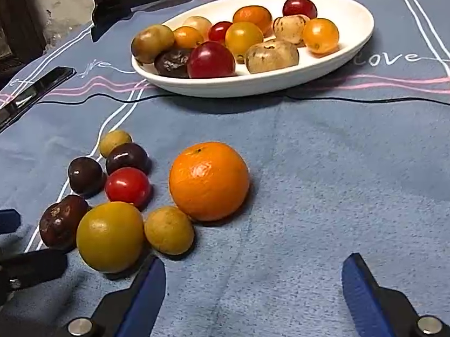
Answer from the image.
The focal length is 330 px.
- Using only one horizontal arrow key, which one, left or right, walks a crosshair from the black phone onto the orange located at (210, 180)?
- Right.
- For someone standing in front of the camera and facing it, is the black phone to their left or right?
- Right.
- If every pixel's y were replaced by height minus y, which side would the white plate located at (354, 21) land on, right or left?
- Right.
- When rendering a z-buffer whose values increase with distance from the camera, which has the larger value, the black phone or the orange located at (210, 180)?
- The black phone.
